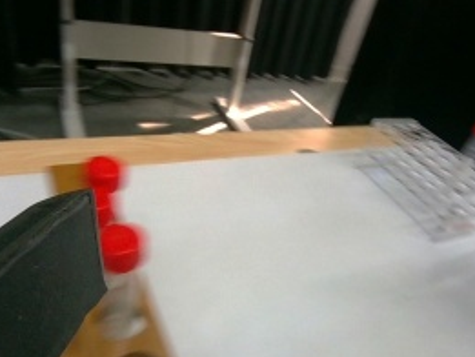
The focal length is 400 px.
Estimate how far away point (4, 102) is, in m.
1.64
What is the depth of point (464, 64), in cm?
128.1
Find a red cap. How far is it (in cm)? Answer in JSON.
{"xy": [121, 237], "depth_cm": 16.4}
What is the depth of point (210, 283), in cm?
32.7
